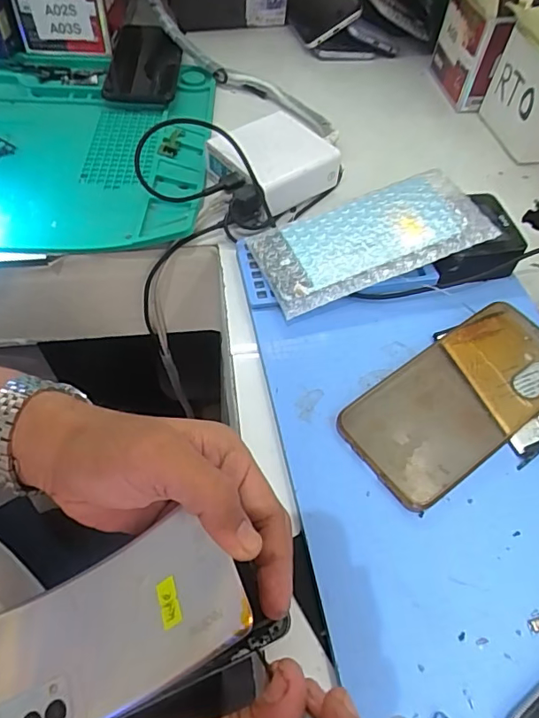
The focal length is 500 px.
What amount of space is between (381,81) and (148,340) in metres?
0.418

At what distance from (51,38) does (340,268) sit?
43.9cm

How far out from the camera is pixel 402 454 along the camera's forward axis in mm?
317

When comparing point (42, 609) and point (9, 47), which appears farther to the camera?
point (9, 47)

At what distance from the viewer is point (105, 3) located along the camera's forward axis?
1.776 ft

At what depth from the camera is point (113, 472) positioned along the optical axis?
22.2cm

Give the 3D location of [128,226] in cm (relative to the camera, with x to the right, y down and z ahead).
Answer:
(-11.7, -11.1, 41.9)

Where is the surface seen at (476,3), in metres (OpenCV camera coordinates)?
(0.209, -0.359, 0.508)

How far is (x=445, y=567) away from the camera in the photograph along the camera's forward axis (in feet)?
0.935

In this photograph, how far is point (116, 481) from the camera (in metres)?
0.224

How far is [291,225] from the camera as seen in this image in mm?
399

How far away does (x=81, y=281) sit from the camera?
0.433 meters

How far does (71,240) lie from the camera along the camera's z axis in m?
0.411

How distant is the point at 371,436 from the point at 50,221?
12.56 inches

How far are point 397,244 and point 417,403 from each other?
4.79 inches

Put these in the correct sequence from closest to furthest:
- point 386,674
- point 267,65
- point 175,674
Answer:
1. point 175,674
2. point 386,674
3. point 267,65

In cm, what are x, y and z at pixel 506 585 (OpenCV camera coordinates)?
(13.2, 12.6, 28.3)

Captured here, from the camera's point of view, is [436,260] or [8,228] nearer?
[436,260]

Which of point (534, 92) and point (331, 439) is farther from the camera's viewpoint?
point (534, 92)

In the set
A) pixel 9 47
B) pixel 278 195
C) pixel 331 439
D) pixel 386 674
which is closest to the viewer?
pixel 386 674

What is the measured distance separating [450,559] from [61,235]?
0.370m

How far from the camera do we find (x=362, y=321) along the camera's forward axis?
1.243 ft

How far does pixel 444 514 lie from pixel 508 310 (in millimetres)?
169
